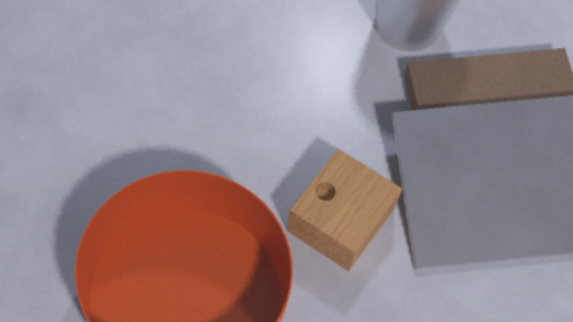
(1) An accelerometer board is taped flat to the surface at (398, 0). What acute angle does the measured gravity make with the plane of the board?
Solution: 7°
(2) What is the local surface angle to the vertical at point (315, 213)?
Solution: 90°
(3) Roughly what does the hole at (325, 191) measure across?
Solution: 0.6 in
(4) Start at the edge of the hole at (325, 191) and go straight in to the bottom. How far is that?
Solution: 0.4 in
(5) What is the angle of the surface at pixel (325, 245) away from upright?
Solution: 0°
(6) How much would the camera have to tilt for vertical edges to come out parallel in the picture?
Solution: 62°
